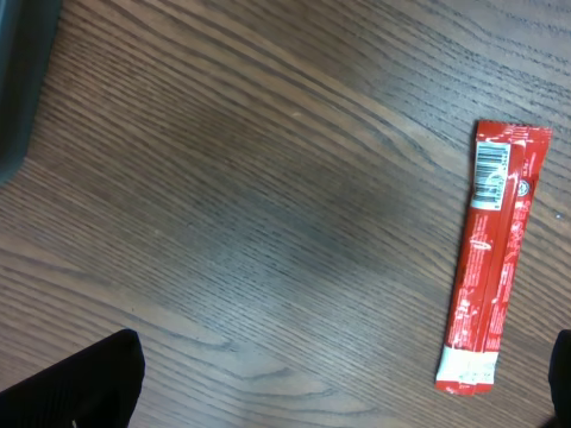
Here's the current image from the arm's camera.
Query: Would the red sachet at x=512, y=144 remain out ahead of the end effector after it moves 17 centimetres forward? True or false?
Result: false
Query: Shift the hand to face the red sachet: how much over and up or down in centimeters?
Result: 8.4 centimetres to the right, then 2.1 centimetres up
